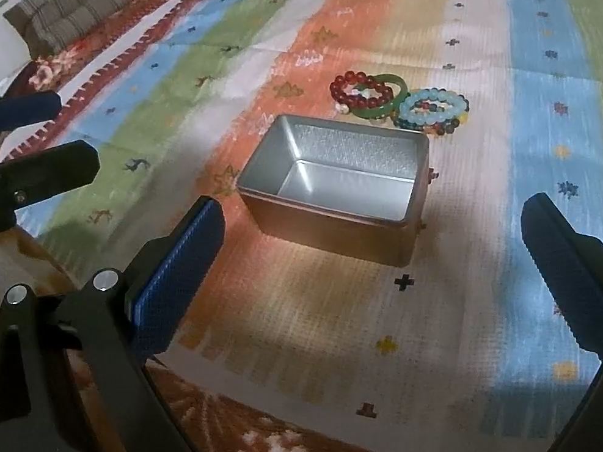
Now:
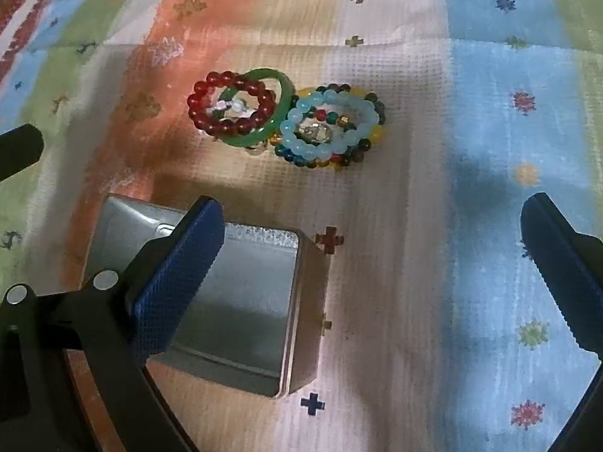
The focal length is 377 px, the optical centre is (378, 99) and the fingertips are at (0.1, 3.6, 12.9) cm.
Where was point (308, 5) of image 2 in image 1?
[416, 43]
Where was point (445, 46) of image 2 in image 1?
[509, 73]
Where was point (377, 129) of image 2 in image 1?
[464, 114]
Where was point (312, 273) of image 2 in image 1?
[420, 191]
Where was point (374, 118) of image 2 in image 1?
[462, 107]
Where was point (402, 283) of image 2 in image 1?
[478, 204]
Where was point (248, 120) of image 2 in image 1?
[377, 99]
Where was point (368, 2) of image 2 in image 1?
[458, 45]
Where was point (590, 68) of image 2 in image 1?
out of view
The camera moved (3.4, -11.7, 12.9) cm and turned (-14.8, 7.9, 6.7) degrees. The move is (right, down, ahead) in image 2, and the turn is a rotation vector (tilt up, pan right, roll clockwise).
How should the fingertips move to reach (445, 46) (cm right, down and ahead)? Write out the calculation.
Same point in image 1: (509, 73)
Lens distortion: small
Without the rotation = (509, 73) rotated by (14.8, -7.9, -6.7) degrees = (449, -39)
Shift in y = -39 - 46 = -85 px
Pixels from centre = -39 - 99 = -138 px
Depth = (focal length * move down - pixels from centre * move ahead) / shift = (377 * (-11.7) - (-138) * 12.9) / (-85) = (-4410.9 - (-1780.2)) / (-85) = -2630.7 / (-85) = 30.9 cm
Right of the camera = (x - centre x) * depth / focal length = (445 - 378) * 30.9 / 377 = 5.5 cm
Down from the camera = (y - centre y) * depth / focal length = (46 - 99) * 30.9 / 377 = -4.3 cm
Offset = (right, down, depth) - fingertips = (5.5, -4.3, 30.9) - (0.1, 3.6, 12.9) = (5.4, -7.9, 18.0) cm
Would the fingertips close on that exact spot? no
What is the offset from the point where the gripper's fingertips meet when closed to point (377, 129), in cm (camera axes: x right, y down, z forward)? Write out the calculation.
Same point in image 1: (464, 114)
Lens distortion: small
Without the rotation = (464, 114) rotated by (14.8, -7.9, -6.7) degrees = (407, 9)
Shift in y = 9 - 129 = -120 px
Pixels from centre = 9 - 99 = -90 px
Depth = (focal length * move down - pixels from centre * move ahead) / shift = (377 * (-11.7) - (-90) * 12.9) / (-120) = (-4410.9 - (-1161)) / (-120) = -3249.9 / (-120) = 27.1 cm
Right of the camera = (x - centre x) * depth / focal length = (377 - 378) * 27.1 / 377 = -0.1 cm
Down from the camera = (y - centre y) * depth / focal length = (129 - 99) * 27.1 / 377 = 2.2 cm
Offset = (right, down, depth) - fingertips = (-0.1, 2.2, 27.1) - (0.1, 3.6, 12.9) = (-0.2, -1.4, 14.2) cm
Would the fingertips close on that exact spot? no
